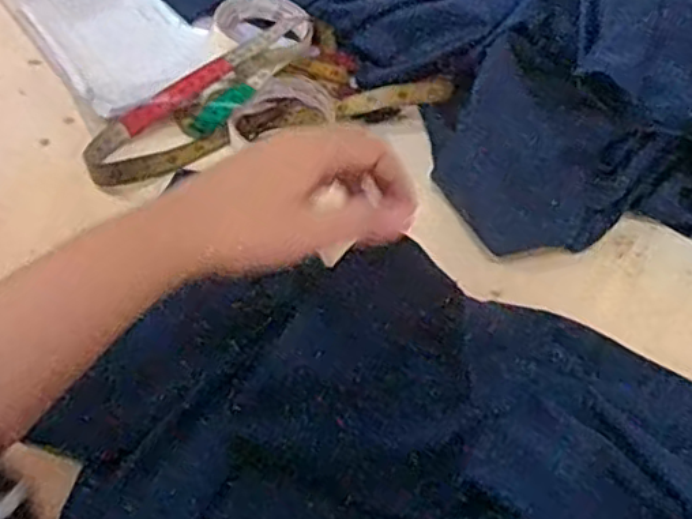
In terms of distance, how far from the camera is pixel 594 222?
586 mm

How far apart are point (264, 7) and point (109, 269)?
0.417 meters

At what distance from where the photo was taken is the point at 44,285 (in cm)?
34.4

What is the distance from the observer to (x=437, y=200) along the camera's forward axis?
0.595 m

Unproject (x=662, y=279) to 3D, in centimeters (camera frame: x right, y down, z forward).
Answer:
(22.6, 1.2, 57.4)

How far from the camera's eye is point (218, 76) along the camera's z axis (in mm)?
631

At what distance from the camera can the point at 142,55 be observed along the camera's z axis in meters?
0.655

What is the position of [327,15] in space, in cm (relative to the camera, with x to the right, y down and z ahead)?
(-1.6, -22.2, 70.3)

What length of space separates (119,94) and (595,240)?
386 millimetres

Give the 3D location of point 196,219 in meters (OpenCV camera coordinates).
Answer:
(-0.067, -0.019, 0.361)

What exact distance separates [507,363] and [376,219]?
5.15 inches

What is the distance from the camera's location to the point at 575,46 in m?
0.596

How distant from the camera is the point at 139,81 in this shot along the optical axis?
0.638m

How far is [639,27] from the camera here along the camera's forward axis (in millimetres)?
576

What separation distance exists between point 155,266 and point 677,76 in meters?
0.407

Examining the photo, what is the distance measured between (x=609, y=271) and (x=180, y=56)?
38.7 centimetres

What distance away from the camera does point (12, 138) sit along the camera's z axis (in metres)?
0.616

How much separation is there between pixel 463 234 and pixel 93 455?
283 millimetres
